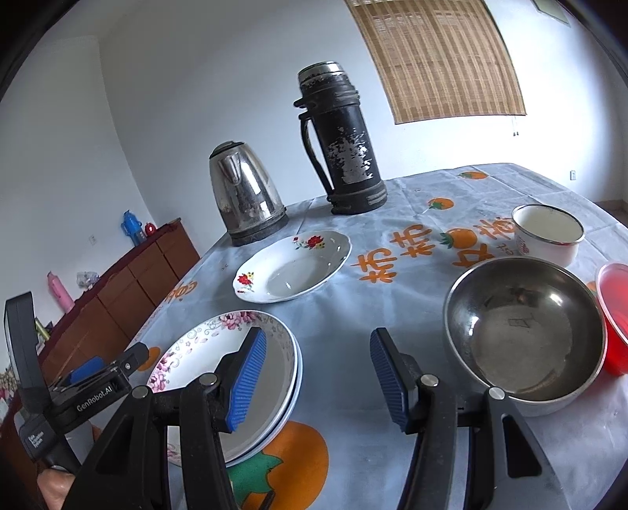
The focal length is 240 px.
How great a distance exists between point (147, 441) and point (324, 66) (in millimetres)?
547

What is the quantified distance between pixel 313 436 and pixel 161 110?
2.583m

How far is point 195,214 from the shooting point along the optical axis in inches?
84.12

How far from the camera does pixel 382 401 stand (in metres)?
0.160

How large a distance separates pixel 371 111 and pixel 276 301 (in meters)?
1.676

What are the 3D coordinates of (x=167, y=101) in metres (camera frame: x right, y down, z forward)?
(-1.377, -1.559, 1.484)

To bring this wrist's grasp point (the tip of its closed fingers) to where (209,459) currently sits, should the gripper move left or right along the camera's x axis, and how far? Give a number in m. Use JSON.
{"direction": "left", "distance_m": 0.029}

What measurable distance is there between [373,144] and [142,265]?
2107 mm

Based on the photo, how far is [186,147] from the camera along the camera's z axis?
1744 mm

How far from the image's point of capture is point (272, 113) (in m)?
1.513

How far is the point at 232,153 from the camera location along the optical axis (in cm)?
47.9

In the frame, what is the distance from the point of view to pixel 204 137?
167.6 centimetres

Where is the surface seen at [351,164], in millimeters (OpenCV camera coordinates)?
(69, -210, 445)

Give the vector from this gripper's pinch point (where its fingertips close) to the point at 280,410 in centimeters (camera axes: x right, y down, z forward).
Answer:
(-2.5, 5.5, 0.8)

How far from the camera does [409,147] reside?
1503 mm

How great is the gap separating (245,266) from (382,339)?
12.54 inches

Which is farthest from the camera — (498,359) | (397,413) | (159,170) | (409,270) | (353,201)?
(159,170)

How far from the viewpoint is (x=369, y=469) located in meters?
0.117

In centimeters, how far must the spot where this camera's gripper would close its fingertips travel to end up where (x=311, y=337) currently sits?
12.0

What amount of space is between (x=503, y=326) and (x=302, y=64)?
74.82 inches

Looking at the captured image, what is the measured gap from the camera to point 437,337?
0.628ft

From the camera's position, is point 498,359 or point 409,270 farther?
point 409,270

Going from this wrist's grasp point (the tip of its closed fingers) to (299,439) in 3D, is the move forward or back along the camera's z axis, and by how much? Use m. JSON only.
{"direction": "forward", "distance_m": 0.022}

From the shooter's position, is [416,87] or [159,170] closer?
[416,87]

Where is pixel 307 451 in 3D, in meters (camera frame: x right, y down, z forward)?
(-0.007, 0.133, 0.141)

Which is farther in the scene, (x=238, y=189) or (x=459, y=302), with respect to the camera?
(x=238, y=189)

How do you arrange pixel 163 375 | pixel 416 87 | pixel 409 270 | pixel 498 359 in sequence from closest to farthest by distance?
pixel 498 359 < pixel 163 375 < pixel 409 270 < pixel 416 87
